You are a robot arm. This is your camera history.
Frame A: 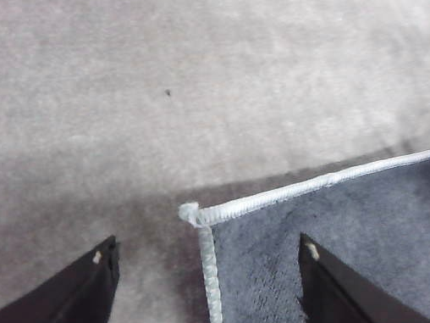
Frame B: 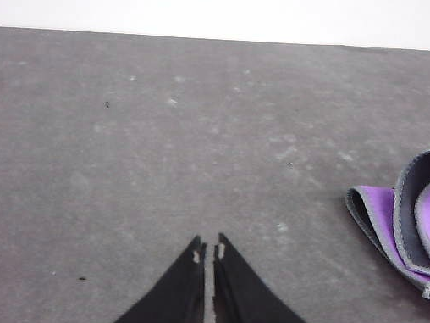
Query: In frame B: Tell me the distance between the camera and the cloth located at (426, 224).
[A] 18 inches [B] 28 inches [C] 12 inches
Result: C
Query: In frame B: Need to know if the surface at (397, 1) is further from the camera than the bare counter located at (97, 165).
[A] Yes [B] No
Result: A
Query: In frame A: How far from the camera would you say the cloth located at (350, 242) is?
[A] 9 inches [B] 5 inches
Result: A
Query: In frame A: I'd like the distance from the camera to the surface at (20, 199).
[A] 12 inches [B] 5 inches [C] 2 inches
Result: B
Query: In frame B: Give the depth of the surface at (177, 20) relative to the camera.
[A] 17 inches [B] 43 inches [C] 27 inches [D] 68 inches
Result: C
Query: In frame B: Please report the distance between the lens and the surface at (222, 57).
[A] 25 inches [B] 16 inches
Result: A
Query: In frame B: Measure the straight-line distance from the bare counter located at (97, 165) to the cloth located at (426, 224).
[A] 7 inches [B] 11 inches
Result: B
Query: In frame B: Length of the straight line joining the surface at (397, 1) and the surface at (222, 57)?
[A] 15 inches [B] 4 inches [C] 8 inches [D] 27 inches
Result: A
